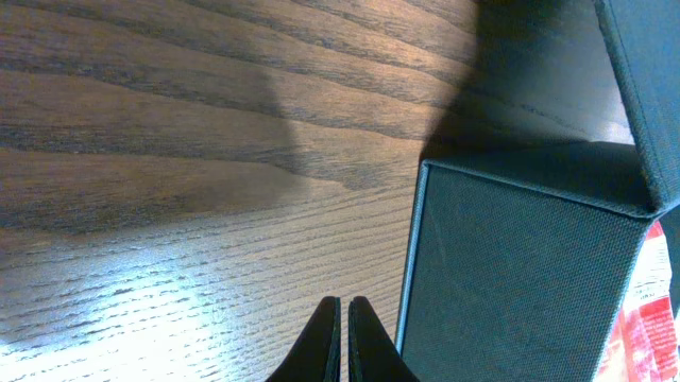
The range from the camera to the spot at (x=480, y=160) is 151 mm.
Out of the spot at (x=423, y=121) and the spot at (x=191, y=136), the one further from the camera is the spot at (x=423, y=121).
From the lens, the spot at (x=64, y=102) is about 75 mm away.
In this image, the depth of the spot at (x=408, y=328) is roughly 170 mm.
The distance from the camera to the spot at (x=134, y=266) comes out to 94 mm.
